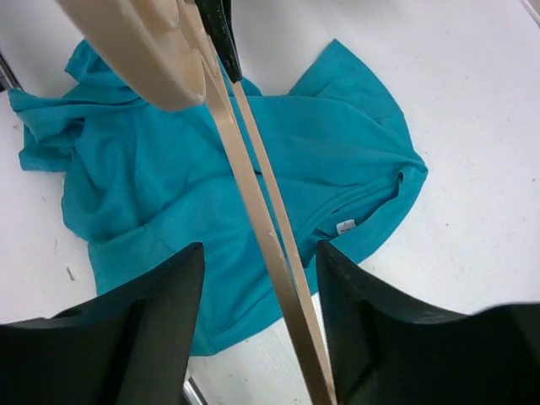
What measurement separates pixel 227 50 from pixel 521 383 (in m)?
0.170

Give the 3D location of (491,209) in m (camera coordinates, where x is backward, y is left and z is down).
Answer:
(-0.452, -0.301, 0.006)

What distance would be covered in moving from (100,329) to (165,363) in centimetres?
4.1

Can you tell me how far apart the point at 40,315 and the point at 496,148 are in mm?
619

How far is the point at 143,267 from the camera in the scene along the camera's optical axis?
0.360 metres

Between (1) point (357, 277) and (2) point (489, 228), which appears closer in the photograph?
(1) point (357, 277)

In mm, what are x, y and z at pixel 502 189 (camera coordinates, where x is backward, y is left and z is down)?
(-459, -321, -22)

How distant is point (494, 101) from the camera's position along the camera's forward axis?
47.9 cm

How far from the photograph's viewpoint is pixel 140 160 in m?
0.388

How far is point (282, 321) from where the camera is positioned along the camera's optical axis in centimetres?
39.8

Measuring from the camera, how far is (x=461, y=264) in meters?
0.435

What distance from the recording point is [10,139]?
0.390 meters

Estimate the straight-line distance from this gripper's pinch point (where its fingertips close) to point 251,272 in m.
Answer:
0.255

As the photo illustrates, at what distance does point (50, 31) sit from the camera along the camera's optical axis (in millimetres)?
416

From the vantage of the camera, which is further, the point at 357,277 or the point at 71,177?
the point at 71,177

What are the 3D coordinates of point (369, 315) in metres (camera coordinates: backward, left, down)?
(-0.070, -0.021, 0.023)

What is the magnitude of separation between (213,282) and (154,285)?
0.298m

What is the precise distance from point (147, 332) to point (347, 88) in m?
0.426

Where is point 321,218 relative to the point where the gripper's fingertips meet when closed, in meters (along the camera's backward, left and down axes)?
(-0.254, -0.066, -0.002)

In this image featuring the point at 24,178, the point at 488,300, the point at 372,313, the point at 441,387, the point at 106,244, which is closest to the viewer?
the point at 441,387

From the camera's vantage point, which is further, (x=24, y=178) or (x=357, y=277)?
(x=24, y=178)

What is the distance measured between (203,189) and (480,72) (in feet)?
1.429

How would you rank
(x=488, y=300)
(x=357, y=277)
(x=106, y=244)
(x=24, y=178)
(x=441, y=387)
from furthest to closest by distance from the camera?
(x=488, y=300) > (x=24, y=178) > (x=106, y=244) > (x=357, y=277) > (x=441, y=387)

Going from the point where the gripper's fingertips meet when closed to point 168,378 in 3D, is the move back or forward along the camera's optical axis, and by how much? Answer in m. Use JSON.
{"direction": "back", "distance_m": 0.053}

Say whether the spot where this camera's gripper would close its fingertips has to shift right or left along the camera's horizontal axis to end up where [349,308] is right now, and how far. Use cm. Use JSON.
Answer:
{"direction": "right", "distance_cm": 2.5}

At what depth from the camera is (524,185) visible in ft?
1.523

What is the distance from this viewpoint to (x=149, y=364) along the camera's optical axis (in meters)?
0.083
